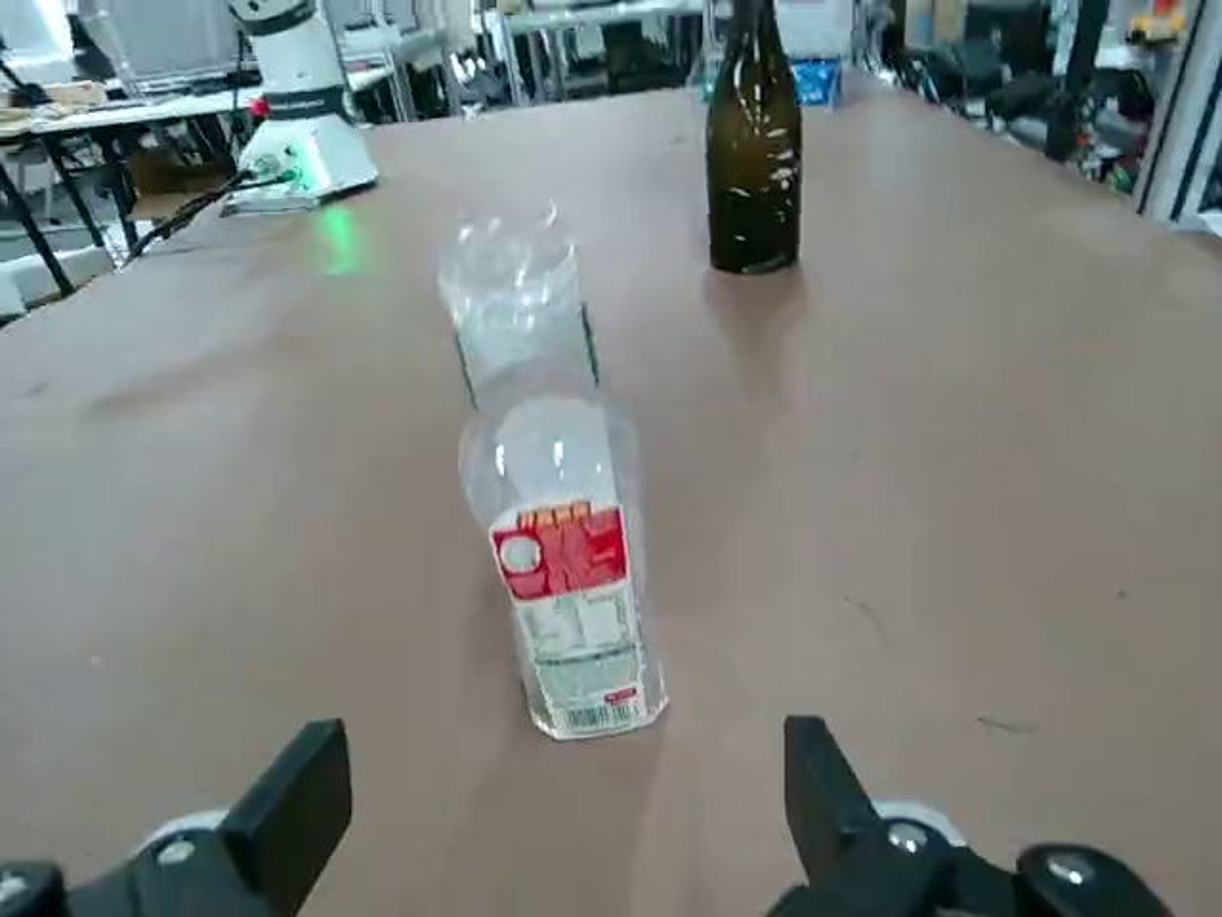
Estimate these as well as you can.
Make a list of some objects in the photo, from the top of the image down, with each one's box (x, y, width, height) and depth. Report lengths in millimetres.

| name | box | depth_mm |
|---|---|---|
| brown glass bottle | [706, 0, 96, 273] | 619 |
| clear plastic bottle | [460, 365, 208, 374] | 224 |

